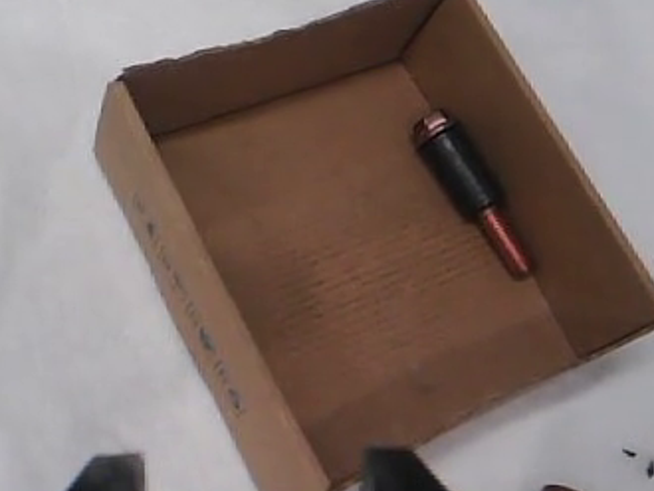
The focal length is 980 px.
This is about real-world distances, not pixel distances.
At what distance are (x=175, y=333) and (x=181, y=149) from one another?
73 mm

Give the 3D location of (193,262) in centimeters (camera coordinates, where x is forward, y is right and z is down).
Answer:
(30.4, -4.2, 0.5)

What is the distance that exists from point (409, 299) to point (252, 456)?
3.59 inches

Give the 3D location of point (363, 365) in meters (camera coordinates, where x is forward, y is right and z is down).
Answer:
(0.355, 0.013, 0.043)

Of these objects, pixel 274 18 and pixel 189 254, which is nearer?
pixel 189 254

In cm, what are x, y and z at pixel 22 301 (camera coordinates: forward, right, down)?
(32.4, -10.3, 1.9)

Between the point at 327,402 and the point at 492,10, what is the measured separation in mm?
200

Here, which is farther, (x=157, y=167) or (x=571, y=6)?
(x=571, y=6)

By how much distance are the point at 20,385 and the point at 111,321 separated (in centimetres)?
3.7

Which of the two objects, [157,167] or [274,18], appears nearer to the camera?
[157,167]

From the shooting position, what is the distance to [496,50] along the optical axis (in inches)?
14.53

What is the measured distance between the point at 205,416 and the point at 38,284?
0.07 m

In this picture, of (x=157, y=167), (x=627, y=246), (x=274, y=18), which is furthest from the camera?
(x=274, y=18)

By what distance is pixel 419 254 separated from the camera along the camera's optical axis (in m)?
0.38

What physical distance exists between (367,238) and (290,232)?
1.21 inches

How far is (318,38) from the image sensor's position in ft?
1.18

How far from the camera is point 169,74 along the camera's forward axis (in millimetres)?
326

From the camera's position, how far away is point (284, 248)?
36.3 cm

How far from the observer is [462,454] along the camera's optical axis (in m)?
0.35

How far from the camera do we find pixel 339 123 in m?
0.39

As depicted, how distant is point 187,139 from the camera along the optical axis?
367mm

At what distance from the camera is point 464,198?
0.39 metres

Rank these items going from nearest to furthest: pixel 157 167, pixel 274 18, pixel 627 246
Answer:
pixel 157 167, pixel 627 246, pixel 274 18
